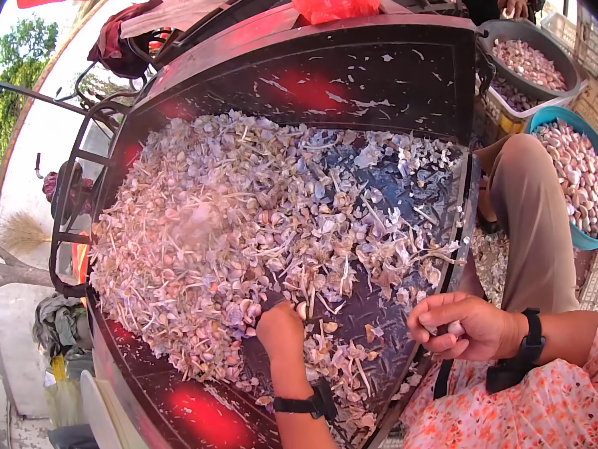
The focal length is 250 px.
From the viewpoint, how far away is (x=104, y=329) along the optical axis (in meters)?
0.452

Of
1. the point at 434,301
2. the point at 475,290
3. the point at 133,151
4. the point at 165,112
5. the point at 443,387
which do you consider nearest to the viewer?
the point at 434,301

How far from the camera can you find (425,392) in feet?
0.950

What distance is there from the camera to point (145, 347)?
471 millimetres

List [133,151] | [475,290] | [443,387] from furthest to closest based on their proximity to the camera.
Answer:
[133,151]
[475,290]
[443,387]

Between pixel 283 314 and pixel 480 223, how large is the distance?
66.5cm

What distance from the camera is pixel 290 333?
34.9 centimetres

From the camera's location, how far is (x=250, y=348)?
47.0 cm

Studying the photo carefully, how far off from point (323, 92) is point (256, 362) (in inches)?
20.75

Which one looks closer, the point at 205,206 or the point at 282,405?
the point at 282,405

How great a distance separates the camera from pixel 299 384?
0.995 ft

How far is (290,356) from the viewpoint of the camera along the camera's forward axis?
32.8cm

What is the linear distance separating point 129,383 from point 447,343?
0.542 meters

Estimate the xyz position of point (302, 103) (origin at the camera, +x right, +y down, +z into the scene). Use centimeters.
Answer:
(0.6, -21.1, 39.3)

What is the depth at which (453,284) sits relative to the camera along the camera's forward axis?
324mm

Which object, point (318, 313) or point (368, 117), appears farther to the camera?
point (318, 313)

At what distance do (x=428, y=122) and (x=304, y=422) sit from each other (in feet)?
1.582

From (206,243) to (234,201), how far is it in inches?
4.08

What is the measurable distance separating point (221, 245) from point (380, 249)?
0.304 metres

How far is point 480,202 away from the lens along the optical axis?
1.870 ft

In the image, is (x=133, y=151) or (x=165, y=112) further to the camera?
(x=133, y=151)

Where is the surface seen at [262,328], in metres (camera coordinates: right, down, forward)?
(-0.058, 0.166, 0.366)

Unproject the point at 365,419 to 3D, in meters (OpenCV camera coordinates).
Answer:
(0.116, 0.329, 0.310)
